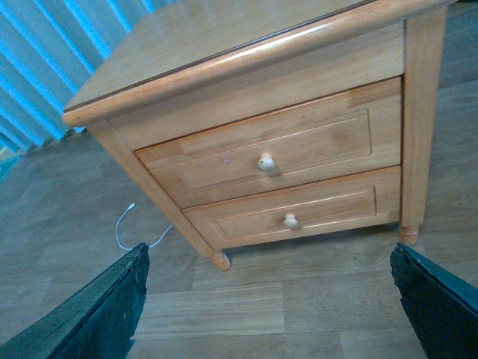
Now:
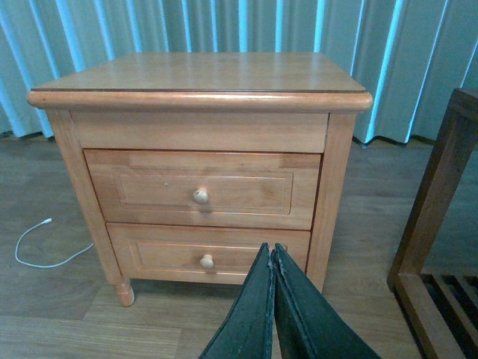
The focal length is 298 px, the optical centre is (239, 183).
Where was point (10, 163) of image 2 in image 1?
[83, 160]
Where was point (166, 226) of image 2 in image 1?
[239, 199]
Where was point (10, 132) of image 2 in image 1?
[71, 130]
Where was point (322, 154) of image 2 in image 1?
[402, 75]
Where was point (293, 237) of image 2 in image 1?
[381, 176]
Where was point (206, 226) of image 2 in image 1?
[280, 188]
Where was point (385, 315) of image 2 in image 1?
out of view
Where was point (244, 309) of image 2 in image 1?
on the gripper
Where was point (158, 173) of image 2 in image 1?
[215, 152]
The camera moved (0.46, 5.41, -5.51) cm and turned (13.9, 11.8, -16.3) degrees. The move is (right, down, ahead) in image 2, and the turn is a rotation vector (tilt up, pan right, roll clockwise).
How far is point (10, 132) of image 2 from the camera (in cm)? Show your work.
Match in image 1: (71, 130)
Lens distortion: small
With the camera's turn undone = (71, 130) rotated by (-13.9, -11.8, 16.3) degrees = (2, 141)
Shift in y = 141 - 132 = 9 px, too small to triangulate
Depth ≈ 163.0 cm
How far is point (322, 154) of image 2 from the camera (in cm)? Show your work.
Match in image 1: (402, 75)
Lens distortion: small
With the camera's turn undone = (402, 75) rotated by (-13.9, -11.8, 16.3) degrees = (336, 192)
Shift in y = 192 - 154 = 38 px
Pixels from centre = 192 - 183 = 9 px
Depth = (focal length * move down - pixels from centre * move ahead) / shift = (298 * 5.41 - 9 * (-5.51)) / 38 = (1612.18 - (-49.59)) / 38 = 1661.77 / 38 = 43.7 cm
